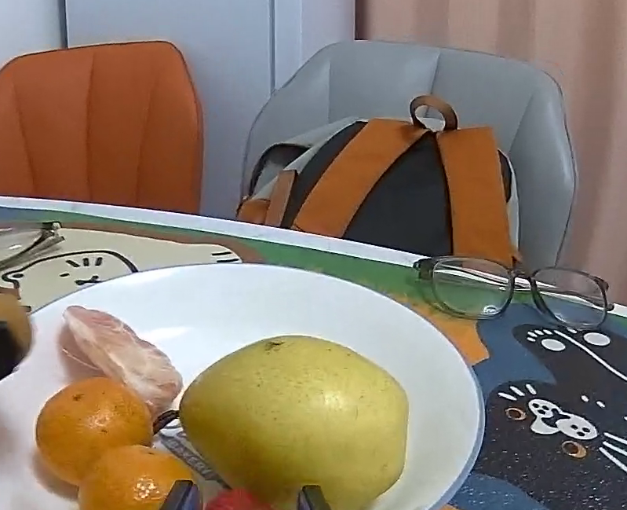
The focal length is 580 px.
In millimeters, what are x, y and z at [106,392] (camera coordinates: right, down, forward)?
(-74, 48, 196)

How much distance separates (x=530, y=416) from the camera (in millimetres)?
268

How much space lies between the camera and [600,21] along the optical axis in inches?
47.80

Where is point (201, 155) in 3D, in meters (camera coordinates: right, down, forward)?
(-0.195, -0.179, 1.023)

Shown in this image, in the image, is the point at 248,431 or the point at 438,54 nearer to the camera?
the point at 248,431

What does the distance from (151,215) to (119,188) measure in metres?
0.599

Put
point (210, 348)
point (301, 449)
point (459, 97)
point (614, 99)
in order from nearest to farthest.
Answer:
point (301, 449) < point (210, 348) < point (459, 97) < point (614, 99)

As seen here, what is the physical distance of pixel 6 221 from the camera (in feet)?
1.677

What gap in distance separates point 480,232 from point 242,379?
50.6cm

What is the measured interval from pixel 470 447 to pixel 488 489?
2.03 inches

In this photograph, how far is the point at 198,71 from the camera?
42.96 inches

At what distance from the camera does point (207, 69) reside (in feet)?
3.565

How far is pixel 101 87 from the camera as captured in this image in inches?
41.59

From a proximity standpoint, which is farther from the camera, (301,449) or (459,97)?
(459,97)

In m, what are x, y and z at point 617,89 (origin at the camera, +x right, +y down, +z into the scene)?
(0.733, -0.421, 1.244)

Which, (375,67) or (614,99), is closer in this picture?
(375,67)

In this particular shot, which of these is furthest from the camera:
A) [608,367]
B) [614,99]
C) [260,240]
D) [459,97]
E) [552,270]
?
[614,99]

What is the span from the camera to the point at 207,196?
44.33 inches

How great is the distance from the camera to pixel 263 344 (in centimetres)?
19.7

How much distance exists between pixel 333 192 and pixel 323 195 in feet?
0.043

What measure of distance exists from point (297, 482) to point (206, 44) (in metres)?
1.040

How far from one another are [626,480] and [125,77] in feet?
3.471

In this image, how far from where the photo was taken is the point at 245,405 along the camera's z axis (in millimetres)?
179
